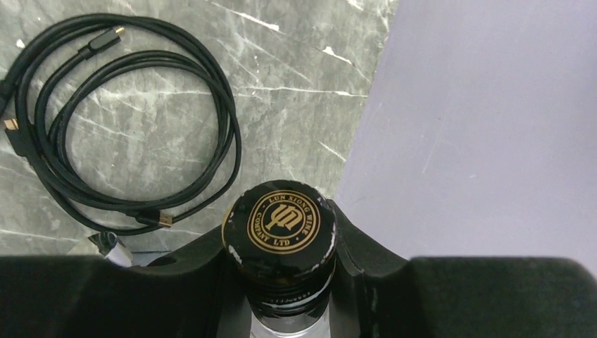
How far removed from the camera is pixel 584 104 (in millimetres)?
261

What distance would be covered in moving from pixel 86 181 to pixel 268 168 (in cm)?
17.2

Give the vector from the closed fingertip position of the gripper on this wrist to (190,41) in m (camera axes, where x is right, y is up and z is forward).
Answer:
(-0.086, 0.120, 0.097)

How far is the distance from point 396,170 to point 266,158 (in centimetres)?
16.4

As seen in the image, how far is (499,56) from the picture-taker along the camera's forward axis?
30.9 cm

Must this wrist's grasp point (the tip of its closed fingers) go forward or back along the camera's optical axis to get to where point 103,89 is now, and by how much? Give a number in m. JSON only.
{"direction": "forward", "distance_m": 0.076}

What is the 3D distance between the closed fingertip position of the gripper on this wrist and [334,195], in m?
0.30

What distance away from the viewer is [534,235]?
11.02 inches

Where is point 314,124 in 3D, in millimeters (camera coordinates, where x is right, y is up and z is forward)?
(12, 51, 370)

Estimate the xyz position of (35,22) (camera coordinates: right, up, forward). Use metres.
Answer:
(-0.169, 0.091, 0.191)

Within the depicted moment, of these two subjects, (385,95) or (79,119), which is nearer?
(79,119)

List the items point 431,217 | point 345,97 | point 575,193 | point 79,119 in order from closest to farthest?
point 79,119, point 575,193, point 431,217, point 345,97

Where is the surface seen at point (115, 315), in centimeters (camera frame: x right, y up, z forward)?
(-2.6, -2.0, 4.2)

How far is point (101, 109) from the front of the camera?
229mm

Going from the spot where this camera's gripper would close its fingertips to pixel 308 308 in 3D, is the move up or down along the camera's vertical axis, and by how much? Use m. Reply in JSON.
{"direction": "down", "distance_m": 0.026}

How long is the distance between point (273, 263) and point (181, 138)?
0.23 meters

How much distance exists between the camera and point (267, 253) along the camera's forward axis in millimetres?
83

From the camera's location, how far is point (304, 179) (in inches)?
15.56

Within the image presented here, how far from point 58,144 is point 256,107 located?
6.52 inches

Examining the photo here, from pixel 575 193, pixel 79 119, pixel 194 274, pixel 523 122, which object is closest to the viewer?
pixel 194 274

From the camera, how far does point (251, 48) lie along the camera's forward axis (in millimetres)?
286

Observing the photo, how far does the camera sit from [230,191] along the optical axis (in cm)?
33.0

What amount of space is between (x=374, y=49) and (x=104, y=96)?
0.30 m

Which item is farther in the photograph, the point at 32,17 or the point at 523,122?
the point at 523,122

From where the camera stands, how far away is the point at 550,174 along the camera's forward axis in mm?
274

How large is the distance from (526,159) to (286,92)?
245 millimetres

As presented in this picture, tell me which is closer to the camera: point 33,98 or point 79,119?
point 33,98
